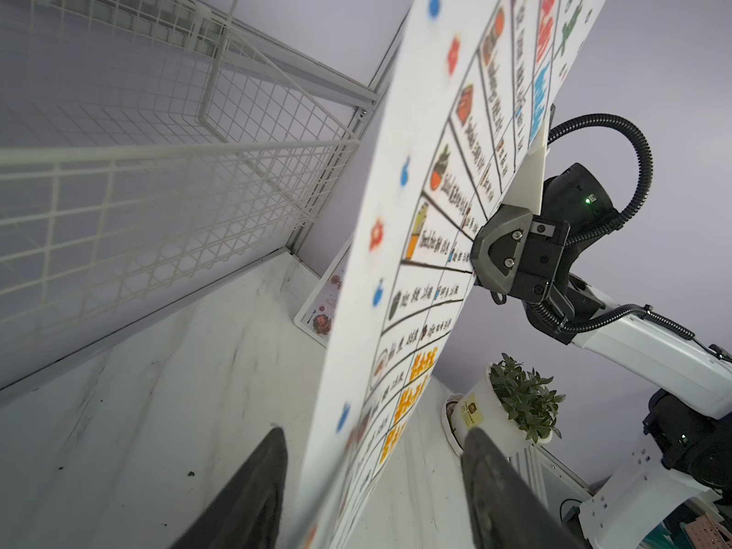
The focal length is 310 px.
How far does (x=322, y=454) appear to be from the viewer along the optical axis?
73 mm

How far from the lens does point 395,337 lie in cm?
9.9

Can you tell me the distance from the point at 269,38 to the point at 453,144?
356mm

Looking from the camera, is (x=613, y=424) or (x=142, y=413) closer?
(x=142, y=413)

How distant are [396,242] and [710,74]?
0.755 metres

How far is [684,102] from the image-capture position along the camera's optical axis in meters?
0.494

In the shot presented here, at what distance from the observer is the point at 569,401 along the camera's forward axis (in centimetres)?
73.9

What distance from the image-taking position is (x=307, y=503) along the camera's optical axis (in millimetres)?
73

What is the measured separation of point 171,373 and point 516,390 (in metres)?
0.576

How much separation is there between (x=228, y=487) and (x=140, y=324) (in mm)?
493

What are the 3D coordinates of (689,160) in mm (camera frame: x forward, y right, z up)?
(516, 579, 191)

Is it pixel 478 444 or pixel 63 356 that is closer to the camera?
pixel 478 444

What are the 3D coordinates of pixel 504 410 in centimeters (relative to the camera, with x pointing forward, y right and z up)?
(56.6, 26.1, -23.8)

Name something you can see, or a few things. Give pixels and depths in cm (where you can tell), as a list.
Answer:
- wire rack (138,213)
- small photo card (325,304): 61.3 cm

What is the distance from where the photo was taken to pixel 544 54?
0.395 ft

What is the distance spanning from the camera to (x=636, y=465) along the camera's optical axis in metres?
0.406

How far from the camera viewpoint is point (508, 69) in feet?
0.302

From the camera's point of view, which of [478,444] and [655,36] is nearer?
[478,444]
